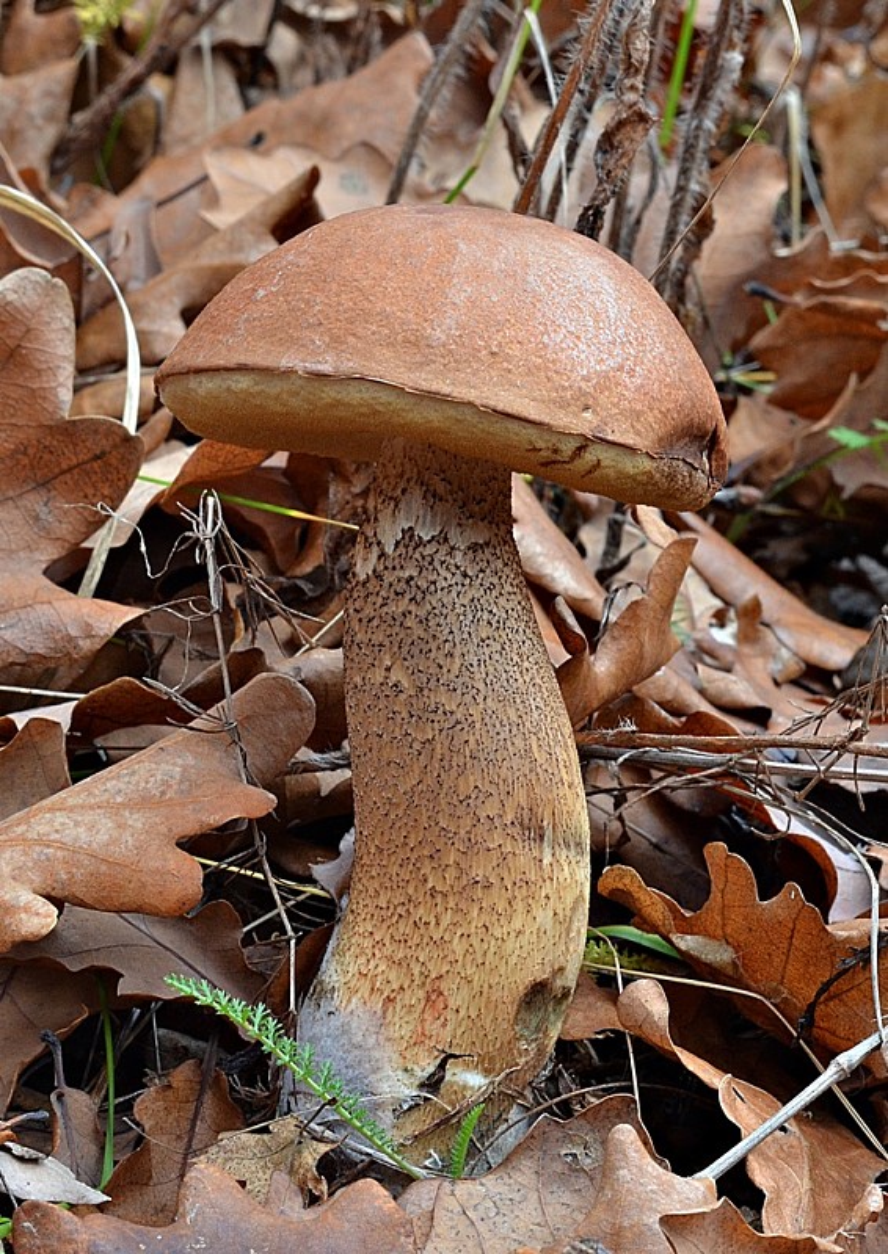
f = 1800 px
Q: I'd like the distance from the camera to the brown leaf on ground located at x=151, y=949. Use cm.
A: Approx. 31.5 centimetres.
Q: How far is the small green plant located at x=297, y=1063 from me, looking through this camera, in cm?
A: Approx. 29.4 centimetres.
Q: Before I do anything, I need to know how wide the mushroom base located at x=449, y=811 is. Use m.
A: Approx. 0.039 metres.
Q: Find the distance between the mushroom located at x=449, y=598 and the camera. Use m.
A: Approx. 0.309 metres.
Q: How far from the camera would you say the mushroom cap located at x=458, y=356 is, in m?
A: Approx. 0.263 metres.
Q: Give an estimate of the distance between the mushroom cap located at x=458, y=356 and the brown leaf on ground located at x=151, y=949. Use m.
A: Approx. 0.121 metres.
